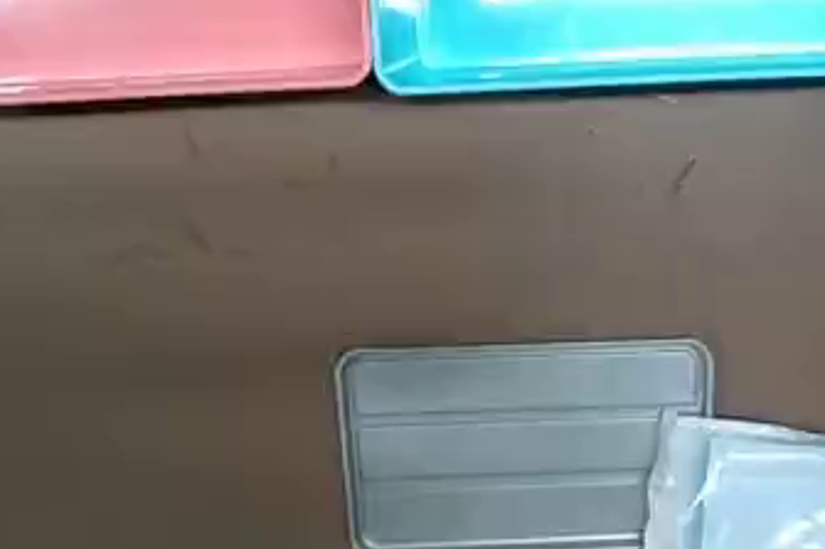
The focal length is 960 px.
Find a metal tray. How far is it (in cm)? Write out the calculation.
Pixel: (483, 449)
Edge pixels: (343, 456), (656, 445)
Size in pixels = √((656 − 343)² + (456 − 445)²) = 313 px
Actual size ≈ 20.3 cm
Distance = focal length × actual size / size in pixels = 960 × 20.3 / 313 = 62.3 cm
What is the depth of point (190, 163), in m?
0.57
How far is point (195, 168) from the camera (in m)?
0.58
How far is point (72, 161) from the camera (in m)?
0.57
